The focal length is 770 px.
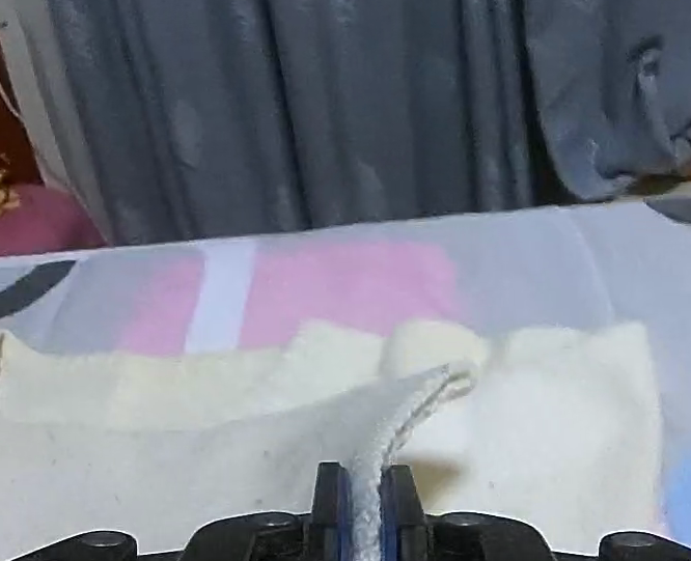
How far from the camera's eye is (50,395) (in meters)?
0.309

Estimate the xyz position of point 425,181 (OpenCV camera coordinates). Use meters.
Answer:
(0.129, -0.160, 1.243)

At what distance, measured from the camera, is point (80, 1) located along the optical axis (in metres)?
1.116

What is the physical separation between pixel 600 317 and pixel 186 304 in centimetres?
18.7

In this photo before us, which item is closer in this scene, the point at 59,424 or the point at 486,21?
the point at 59,424

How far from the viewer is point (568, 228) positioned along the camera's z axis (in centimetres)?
35.6

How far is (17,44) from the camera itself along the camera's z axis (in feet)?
3.918

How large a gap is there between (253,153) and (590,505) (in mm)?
1061

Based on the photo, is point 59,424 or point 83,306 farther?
point 83,306

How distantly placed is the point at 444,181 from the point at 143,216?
509 millimetres

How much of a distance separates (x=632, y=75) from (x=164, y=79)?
0.692 meters

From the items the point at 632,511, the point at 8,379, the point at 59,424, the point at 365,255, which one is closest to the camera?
the point at 632,511

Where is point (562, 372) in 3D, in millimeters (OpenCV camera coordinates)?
(75, 32, 259)

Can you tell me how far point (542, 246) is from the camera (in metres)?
0.348

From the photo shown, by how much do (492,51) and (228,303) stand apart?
0.871 m

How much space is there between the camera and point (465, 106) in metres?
1.171

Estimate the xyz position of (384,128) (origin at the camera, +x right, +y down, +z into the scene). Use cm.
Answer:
(6.0, -23.8, 119.5)

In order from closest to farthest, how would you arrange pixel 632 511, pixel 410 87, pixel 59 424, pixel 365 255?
1. pixel 632 511
2. pixel 59 424
3. pixel 365 255
4. pixel 410 87

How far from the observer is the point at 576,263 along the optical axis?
12.97 inches

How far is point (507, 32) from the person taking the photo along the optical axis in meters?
1.090

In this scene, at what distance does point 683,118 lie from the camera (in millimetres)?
1021

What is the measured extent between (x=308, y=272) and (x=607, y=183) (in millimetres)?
848

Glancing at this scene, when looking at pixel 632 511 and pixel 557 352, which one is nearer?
pixel 632 511
